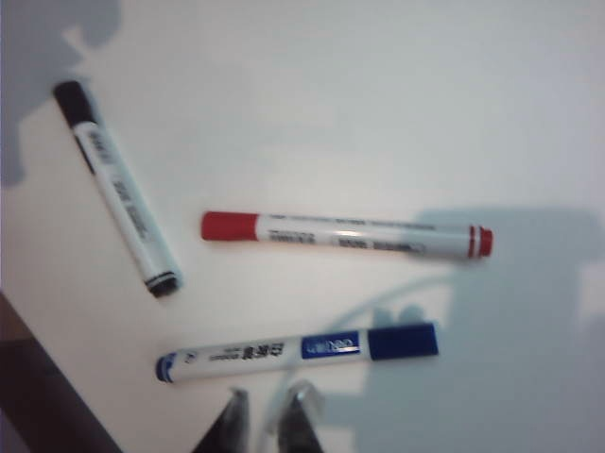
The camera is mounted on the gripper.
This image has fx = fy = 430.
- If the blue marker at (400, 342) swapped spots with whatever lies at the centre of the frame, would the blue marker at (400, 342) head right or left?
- Left
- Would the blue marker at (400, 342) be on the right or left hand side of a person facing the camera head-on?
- Left
